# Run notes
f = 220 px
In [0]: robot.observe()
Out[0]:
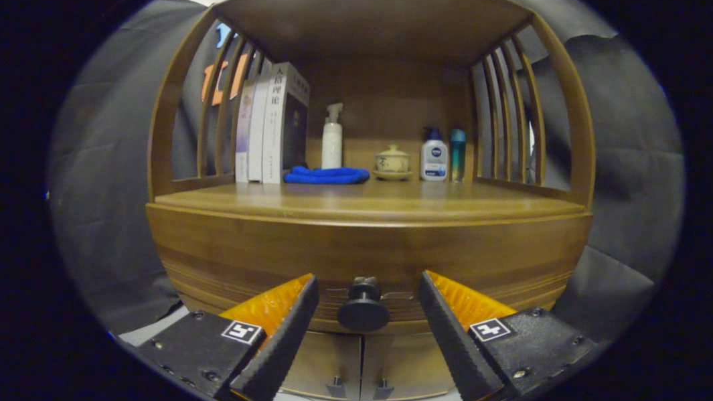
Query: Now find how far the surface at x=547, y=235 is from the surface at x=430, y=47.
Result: Around 495 mm
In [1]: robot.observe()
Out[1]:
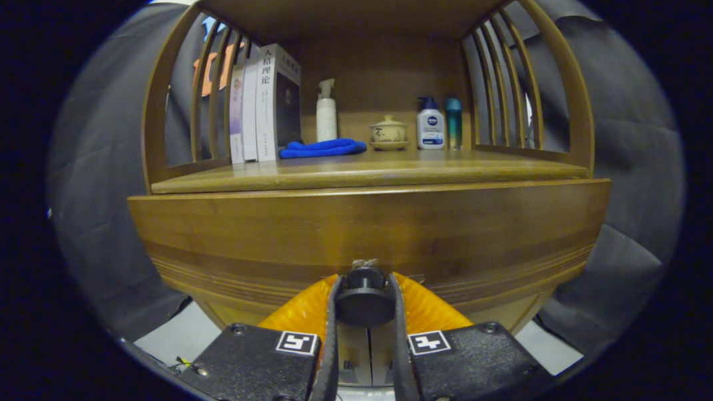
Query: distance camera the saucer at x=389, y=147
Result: Around 421 mm
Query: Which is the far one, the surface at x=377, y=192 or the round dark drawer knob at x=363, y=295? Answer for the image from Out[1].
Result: The surface at x=377, y=192
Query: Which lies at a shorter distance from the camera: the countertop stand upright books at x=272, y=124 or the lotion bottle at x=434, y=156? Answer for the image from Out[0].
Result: The countertop stand upright books
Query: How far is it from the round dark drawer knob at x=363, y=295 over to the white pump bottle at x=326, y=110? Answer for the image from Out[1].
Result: Around 435 mm
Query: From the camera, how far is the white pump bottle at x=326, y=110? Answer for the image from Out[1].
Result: Around 430 mm
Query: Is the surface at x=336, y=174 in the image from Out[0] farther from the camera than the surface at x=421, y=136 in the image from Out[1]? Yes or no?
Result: No
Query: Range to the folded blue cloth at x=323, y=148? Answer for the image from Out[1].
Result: Around 363 mm
